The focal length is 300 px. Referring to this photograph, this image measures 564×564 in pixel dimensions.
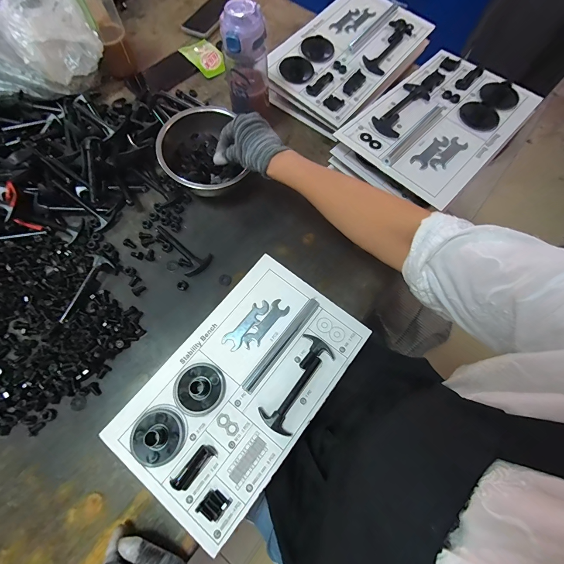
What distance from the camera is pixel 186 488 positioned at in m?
0.405

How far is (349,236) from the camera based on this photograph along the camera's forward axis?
0.429 m

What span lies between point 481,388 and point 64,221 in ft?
2.228

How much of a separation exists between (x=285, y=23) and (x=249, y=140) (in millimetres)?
578

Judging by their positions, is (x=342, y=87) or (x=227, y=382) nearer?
(x=227, y=382)

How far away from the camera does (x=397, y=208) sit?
0.382 m

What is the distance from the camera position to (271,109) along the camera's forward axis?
25.13 inches

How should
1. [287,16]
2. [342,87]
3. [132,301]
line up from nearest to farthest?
1. [132,301]
2. [342,87]
3. [287,16]

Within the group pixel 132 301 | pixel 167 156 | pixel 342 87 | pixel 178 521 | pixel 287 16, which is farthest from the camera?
pixel 287 16

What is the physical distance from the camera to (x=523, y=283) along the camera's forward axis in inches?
9.47

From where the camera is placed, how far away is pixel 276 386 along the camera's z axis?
1.509 ft

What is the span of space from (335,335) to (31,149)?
2.120 feet

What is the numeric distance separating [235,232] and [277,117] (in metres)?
0.295

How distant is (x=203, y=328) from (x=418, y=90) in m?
0.593

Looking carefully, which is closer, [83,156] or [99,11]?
[83,156]

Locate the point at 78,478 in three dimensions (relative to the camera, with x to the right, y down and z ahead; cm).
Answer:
(-28.1, 27.1, 41.8)

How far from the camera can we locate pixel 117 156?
1.844ft

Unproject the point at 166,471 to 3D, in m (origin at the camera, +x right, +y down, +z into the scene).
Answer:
(-0.159, 0.261, 0.417)

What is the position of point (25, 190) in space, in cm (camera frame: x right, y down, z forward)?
(-45.3, -16.0, 53.3)

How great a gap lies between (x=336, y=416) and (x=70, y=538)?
390 mm

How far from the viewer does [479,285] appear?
0.272 m

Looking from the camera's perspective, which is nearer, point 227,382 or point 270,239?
point 227,382

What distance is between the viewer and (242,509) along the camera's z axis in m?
0.402
